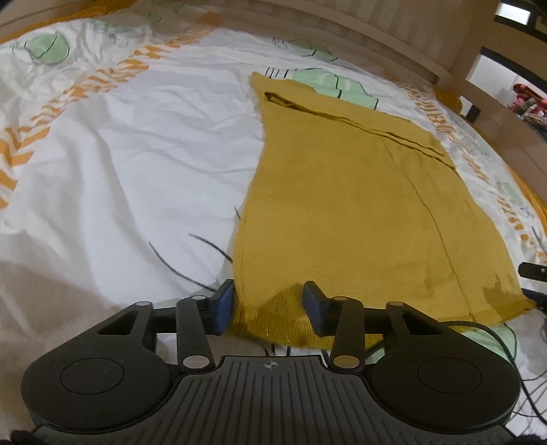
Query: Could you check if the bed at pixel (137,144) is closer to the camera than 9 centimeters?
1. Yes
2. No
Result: 2
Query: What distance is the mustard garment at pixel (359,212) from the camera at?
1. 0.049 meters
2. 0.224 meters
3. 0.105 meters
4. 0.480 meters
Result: 2
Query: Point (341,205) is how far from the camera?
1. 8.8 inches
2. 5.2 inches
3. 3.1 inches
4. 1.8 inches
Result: 1
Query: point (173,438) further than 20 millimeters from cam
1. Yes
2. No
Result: 1
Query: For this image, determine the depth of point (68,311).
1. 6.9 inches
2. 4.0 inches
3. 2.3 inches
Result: 2
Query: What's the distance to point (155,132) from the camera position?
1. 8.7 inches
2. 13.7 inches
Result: 1
